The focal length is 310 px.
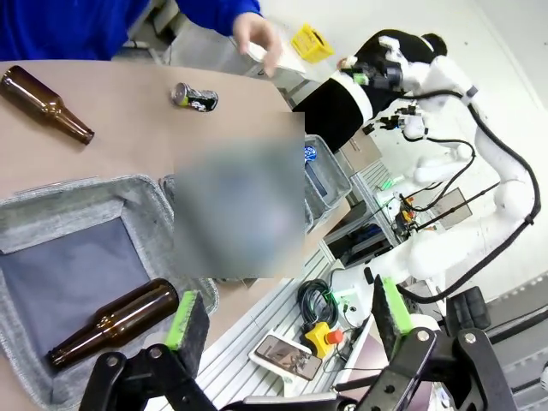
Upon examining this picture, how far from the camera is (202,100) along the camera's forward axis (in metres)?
0.69

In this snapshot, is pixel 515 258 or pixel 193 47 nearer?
pixel 193 47

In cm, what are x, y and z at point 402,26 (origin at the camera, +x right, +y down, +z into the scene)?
(133.0, -189.1, 262.5)

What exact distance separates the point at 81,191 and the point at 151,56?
2.23 meters

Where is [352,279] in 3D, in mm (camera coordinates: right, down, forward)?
(255, 226, 973)

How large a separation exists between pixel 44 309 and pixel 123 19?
57.4 centimetres

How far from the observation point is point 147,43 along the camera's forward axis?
2.13 meters

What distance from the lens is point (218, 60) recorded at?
2.07m

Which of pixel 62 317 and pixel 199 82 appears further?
pixel 199 82

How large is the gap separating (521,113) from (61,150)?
3.50 m

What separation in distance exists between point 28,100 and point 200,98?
0.41 metres

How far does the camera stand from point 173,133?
61.7 cm

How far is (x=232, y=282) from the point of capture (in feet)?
1.82

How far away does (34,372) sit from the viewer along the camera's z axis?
23.3 cm

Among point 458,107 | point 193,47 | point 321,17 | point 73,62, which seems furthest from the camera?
point 321,17

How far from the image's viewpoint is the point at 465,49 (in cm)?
239.8

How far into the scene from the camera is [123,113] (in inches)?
20.92

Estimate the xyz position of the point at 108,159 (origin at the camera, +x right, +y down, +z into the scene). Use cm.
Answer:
(-27.7, -8.4, 46.4)

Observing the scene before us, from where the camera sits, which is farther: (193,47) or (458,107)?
(458,107)

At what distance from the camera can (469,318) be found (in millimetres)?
2804

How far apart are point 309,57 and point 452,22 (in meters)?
1.74

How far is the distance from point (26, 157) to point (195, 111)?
436mm

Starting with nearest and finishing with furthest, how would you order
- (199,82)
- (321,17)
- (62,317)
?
(62,317) → (199,82) → (321,17)
